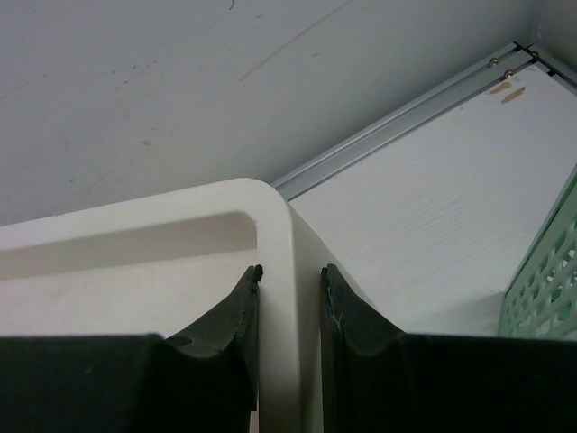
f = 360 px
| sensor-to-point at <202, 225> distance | 15.3 cm |
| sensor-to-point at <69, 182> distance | 41.6 cm |
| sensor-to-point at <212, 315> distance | 9.3 cm |
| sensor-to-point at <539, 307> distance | 19.0 cm |
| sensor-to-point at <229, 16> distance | 33.9 cm |
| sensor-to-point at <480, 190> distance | 38.4 cm |
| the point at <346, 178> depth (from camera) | 45.7 cm |
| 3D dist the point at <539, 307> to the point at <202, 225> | 18.3 cm |
